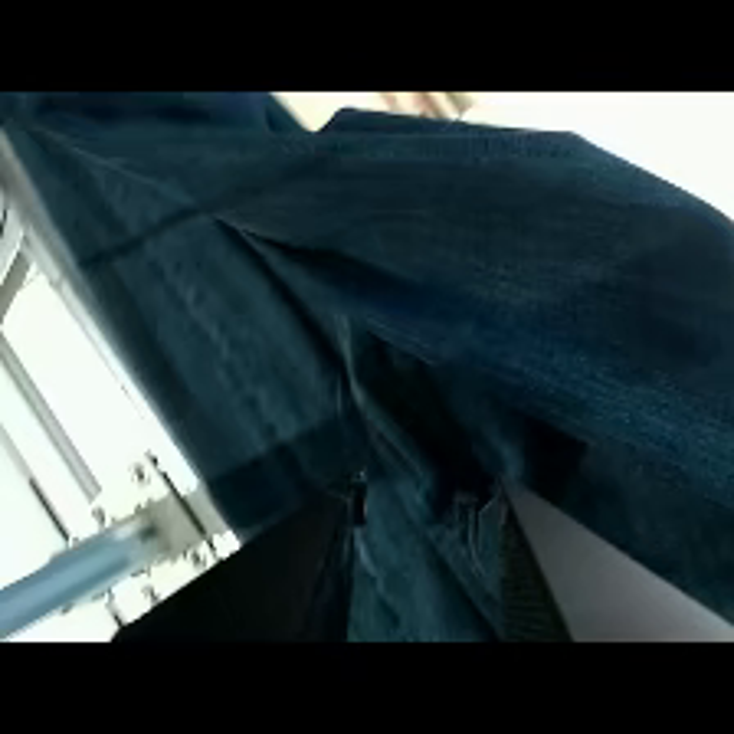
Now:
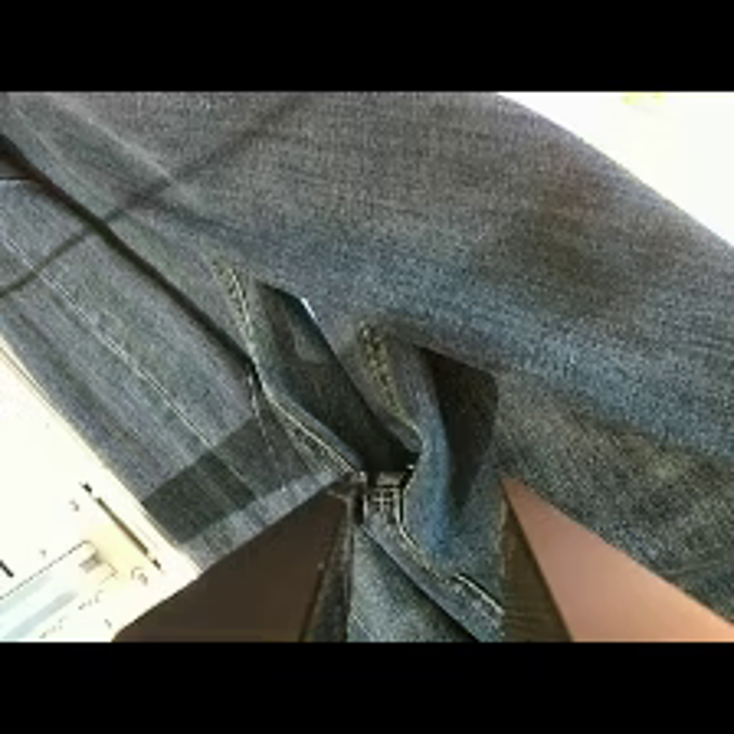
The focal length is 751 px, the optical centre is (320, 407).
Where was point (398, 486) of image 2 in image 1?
[474, 506]
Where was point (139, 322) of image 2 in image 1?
[236, 304]
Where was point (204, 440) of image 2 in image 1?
[281, 429]
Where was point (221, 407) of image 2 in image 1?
[303, 398]
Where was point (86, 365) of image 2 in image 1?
[174, 339]
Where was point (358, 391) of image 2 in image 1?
[448, 404]
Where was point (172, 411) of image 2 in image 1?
[253, 396]
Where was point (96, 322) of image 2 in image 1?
[193, 298]
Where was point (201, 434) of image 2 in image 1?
[279, 422]
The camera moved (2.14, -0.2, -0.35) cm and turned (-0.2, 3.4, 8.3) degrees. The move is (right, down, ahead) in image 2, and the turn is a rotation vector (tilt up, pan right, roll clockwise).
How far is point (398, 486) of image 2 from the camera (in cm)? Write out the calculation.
Match in image 1: (474, 506)
Lens distortion: small
Without the rotation = (474, 506) rotated by (0.2, -3.4, -8.3) degrees = (440, 482)
Parallax in x = 440 - 398 = 42 px
Pixels from centre = 440 - 320 = 120 px
Depth = (focal length × move right - pixels from centre × move ahead) / parallax = (751 × 2.14 - 120 × (-0.35)) / 42 = (1607.14 - (-42)) / 42 = 1649.14 / 42 = 39.3 cm
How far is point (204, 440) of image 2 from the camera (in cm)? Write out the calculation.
Match in image 1: (281, 429)
Lens distortion: small
Without the rotation = (281, 429) rotated by (0.2, -3.4, -8.3) degrees = (240, 435)
Parallax in x = 240 - 204 = 36 px
Pixels from centre = 240 - 320 = -80 px
Depth = (focal length × move right - pixels from centre × move ahead) / parallax = (751 × 2.14 - (-80) × (-0.35)) / 36 = (1607.14 - 28) / 36 = 1579.14 / 36 = 43.9 cm
